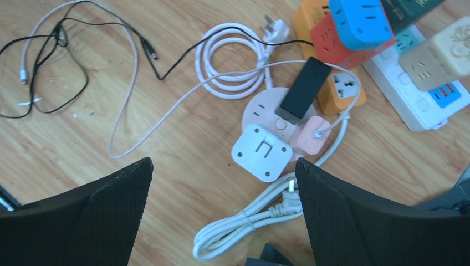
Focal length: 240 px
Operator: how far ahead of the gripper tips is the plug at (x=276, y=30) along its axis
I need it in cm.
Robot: 23.5
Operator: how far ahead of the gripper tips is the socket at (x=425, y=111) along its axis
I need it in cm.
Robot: 14.0
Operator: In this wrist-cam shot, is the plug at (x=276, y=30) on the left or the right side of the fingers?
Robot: right
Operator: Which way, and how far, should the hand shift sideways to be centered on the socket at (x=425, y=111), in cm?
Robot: 25.8 right
